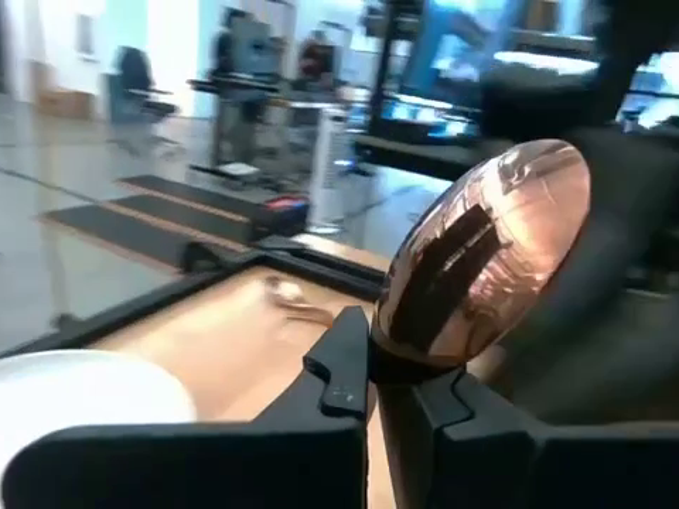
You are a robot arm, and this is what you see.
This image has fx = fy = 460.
[request] what is distance of the copper spoon located at [488, 255] to the camera
Reply in plain English.
[reply] From the lens, the copper spoon located at [488, 255] is about 7.4 centimeters away.
[request] In terms of depth, which comes first from the camera: point [242, 135] or point [559, 400]? Reply in plain English.
[reply] Between point [242, 135] and point [559, 400], the lens is nearest to point [559, 400].
[request] How far does point [529, 102] lie from the point of view of this shot? Reply in plain English.
[reply] The camera is separated from point [529, 102] by 15.5 centimeters.
[request] Guess how far point [657, 166] is from the lens. Reply in plain English.
[reply] Seen from the camera, point [657, 166] lies at a depth of 11.4 centimeters.
